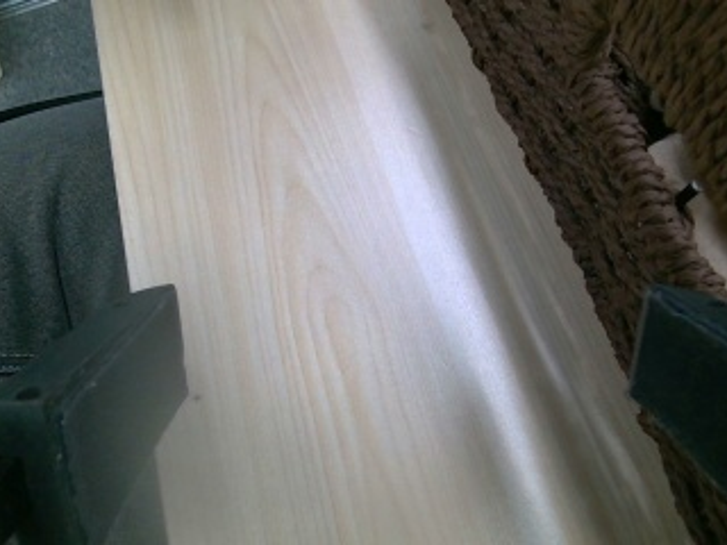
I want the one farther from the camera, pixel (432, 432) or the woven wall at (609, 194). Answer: Pixel (432, 432).
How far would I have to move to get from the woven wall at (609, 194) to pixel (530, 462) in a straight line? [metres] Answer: 0.087 metres.
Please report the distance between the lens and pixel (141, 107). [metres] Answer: 0.219 metres.
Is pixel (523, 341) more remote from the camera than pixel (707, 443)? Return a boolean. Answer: True
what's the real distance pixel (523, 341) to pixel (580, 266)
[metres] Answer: 0.035 metres.
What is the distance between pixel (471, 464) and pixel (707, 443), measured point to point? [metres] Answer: 0.093 metres.
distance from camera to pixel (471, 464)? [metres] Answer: 0.160 metres.
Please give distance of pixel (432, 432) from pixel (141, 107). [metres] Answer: 0.184 metres.
